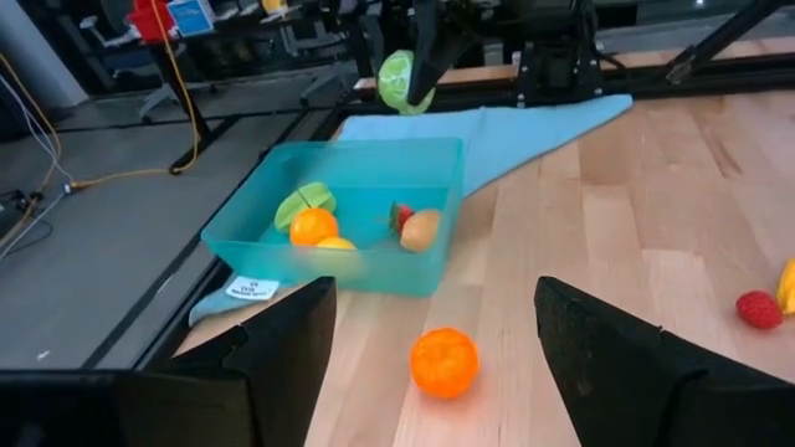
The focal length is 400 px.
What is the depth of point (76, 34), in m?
3.672
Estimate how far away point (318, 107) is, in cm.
295.6
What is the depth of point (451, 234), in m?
0.421
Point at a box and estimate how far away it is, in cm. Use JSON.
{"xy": [377, 174], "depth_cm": 51.7}
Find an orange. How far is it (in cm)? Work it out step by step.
Pixel: (442, 360)
Edge pixels: (444, 328), (444, 397)
Apparent span = 397 - 328 = 69 px
Real span ≈ 4.8 cm
Distance = focal length * real span / apparent span = 400 * 4.8 / 69 = 27.8 cm
